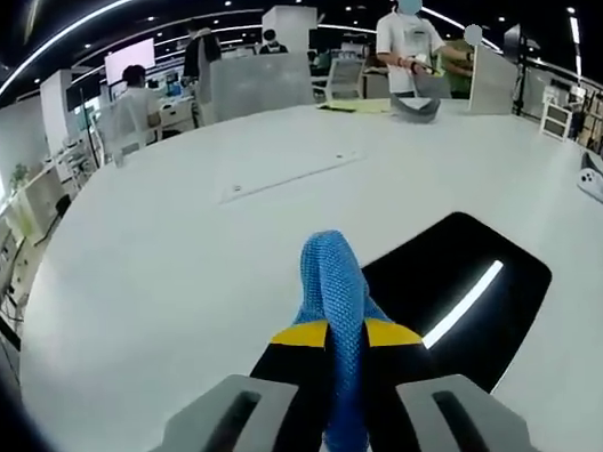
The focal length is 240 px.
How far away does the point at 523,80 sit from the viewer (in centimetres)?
103.6

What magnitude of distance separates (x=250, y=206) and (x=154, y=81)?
22.079 feet

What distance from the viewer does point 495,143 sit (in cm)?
50.5

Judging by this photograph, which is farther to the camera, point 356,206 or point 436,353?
point 356,206

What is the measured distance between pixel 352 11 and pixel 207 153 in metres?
6.089

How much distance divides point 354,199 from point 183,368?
282 millimetres

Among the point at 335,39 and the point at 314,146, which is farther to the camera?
the point at 335,39

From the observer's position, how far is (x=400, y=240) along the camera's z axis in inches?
9.71

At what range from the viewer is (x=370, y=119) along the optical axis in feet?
2.238

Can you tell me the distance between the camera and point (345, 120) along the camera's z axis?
0.676 meters

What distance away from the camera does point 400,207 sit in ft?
0.969

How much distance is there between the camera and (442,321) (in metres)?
0.158

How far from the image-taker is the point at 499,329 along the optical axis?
13.6cm

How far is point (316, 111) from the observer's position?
0.813 metres

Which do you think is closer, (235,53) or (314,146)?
(314,146)

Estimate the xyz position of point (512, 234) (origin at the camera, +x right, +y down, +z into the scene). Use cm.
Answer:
(26.8, 1.5, 22.2)

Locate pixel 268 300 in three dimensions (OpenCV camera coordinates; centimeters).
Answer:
(-3.0, 6.6, 20.6)

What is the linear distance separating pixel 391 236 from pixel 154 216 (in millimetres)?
349

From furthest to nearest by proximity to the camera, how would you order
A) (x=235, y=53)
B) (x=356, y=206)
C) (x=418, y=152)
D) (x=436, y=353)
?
(x=235, y=53)
(x=418, y=152)
(x=356, y=206)
(x=436, y=353)

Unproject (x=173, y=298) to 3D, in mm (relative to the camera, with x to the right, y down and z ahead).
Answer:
(-133, 73, 213)

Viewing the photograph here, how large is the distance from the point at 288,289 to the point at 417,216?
182 mm

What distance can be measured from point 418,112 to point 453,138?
0.549ft

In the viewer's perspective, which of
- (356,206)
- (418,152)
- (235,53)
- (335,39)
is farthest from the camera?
(235,53)
